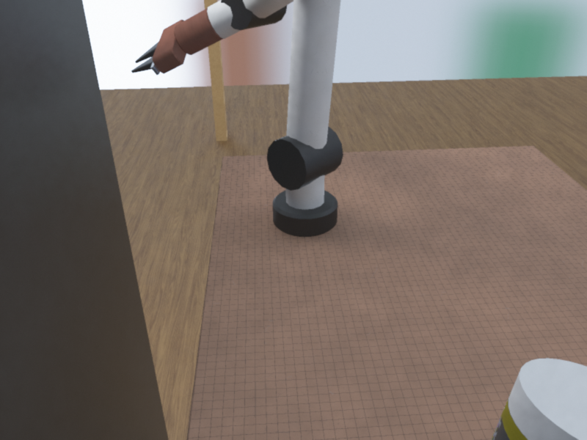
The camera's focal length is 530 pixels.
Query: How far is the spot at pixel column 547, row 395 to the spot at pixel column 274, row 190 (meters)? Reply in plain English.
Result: Around 0.651 m.
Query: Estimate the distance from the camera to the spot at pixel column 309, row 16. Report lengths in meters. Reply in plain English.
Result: Maybe 0.591 m.
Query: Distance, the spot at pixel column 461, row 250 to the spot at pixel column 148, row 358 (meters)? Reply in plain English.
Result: The distance is about 0.782 m.
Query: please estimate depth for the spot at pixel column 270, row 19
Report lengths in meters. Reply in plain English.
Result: Looks like 0.828 m.
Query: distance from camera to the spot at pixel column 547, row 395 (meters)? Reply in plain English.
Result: 0.230 m from the camera.
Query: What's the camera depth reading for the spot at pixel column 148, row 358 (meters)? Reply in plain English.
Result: It's roughly 1.187 m from the lens.
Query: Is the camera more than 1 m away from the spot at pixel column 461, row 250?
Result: nope
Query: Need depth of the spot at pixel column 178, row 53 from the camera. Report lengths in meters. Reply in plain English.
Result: Maybe 0.848 m.
